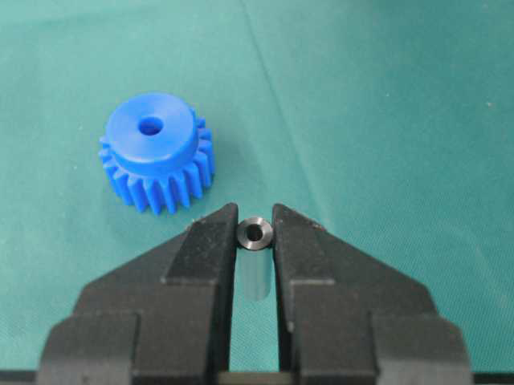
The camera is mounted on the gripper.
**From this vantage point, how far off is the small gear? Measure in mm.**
276 mm.

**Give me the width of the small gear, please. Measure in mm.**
63 mm.

